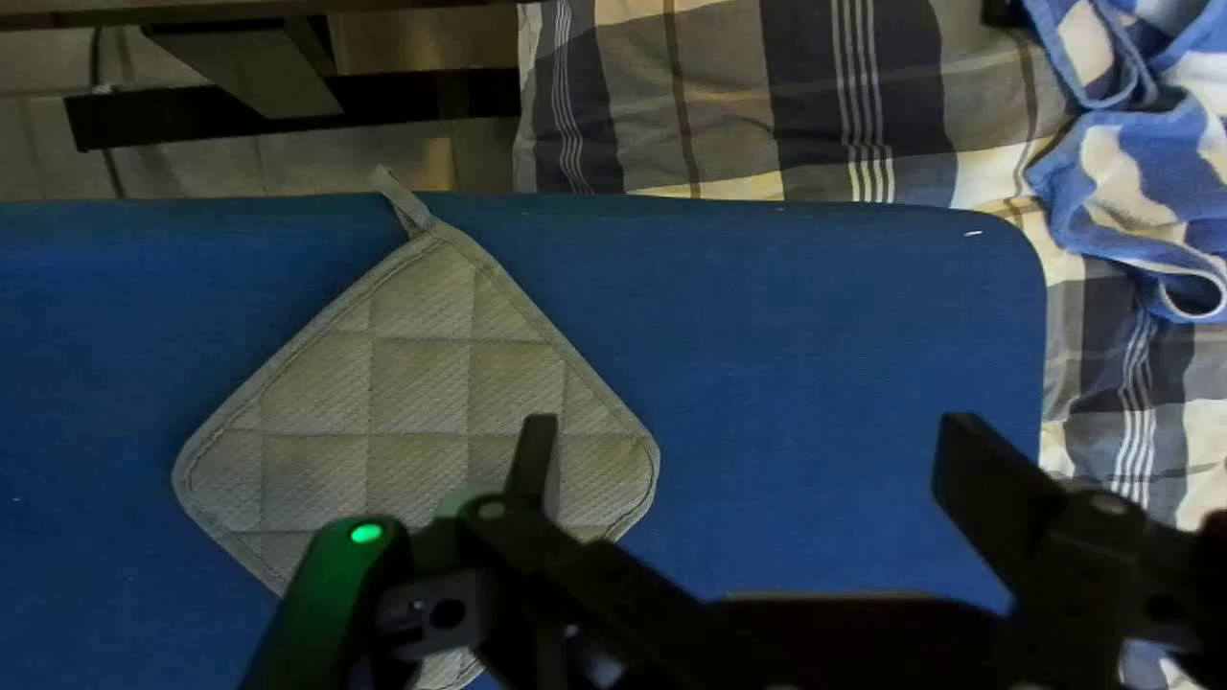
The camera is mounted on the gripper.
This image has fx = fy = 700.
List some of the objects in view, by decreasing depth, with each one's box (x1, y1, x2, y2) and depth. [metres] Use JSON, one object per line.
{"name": "blue and white towel", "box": [1025, 0, 1227, 323], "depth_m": 0.678}
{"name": "plaid bedding", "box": [515, 0, 1227, 529], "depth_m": 0.625}
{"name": "gray quilted pot holder", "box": [174, 172, 659, 593], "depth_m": 0.388}

